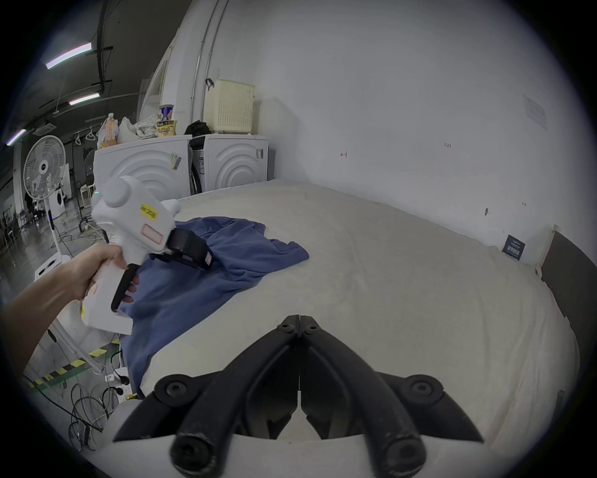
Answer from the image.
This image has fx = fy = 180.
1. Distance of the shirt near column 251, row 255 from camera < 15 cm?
No.
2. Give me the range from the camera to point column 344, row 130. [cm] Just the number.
101.2
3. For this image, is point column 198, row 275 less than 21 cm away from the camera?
No.
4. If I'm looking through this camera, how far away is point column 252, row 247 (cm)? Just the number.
36.3
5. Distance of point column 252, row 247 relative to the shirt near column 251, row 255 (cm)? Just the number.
2.1
